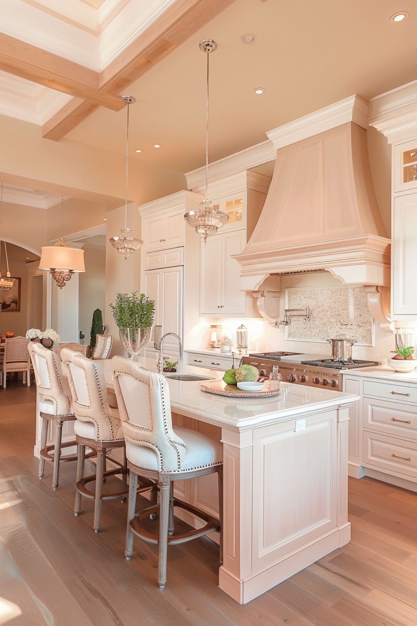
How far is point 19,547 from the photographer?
2403 millimetres

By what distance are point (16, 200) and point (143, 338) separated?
624 centimetres

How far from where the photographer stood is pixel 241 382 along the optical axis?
2.43 metres

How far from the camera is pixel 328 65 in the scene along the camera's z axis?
11.0 ft

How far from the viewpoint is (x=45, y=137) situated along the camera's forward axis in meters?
4.84

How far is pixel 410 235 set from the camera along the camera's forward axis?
3.38m

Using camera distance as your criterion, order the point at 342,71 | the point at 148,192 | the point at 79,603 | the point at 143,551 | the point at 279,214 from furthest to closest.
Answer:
the point at 148,192 → the point at 279,214 → the point at 342,71 → the point at 143,551 → the point at 79,603

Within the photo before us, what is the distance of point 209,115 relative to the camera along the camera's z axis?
432 centimetres

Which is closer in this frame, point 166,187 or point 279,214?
point 279,214

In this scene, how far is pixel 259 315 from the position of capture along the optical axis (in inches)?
194

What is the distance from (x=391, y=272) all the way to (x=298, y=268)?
0.86 metres

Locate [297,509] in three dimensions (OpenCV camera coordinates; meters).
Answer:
(0.47, 1.03, 2.17)

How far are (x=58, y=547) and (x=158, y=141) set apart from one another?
4.31 meters

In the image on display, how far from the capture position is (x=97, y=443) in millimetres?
2646

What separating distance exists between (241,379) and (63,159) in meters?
4.02

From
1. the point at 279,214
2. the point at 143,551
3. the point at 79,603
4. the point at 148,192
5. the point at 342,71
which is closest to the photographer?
the point at 79,603

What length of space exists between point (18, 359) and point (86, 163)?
165 inches

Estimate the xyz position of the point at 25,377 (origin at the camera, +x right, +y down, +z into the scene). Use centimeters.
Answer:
(-365, 129, 822)

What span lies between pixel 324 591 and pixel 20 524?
1.90 metres

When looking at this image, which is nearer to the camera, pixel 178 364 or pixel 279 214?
pixel 178 364

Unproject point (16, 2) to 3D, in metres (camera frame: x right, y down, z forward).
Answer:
(-1.48, -2.38, 3.15)

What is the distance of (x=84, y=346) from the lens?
6.62 m

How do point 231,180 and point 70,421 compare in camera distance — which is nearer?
point 70,421
